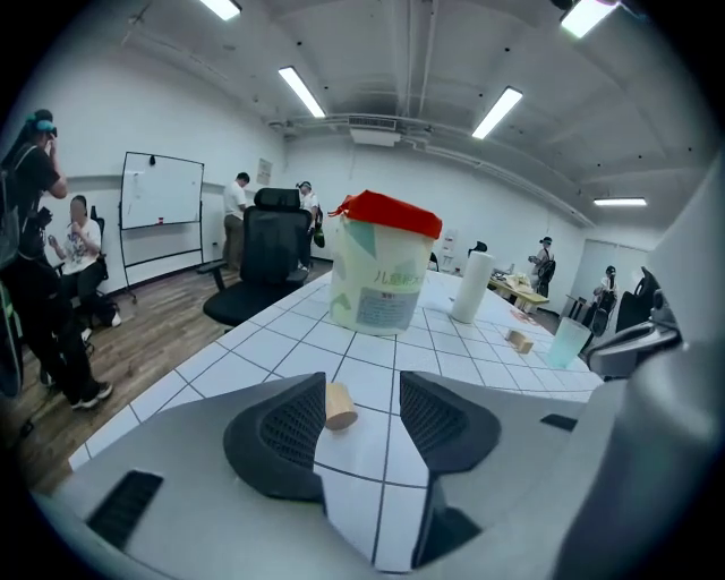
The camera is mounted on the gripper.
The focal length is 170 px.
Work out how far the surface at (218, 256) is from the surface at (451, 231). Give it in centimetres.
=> Around 472.0 cm
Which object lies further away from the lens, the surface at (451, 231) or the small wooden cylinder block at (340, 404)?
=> The surface at (451, 231)
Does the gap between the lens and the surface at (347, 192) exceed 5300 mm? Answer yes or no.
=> No
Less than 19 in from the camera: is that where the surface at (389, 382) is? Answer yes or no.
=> Yes
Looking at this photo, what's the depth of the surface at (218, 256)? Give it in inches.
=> Around 101.4 in
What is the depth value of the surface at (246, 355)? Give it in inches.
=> Around 7.2 in
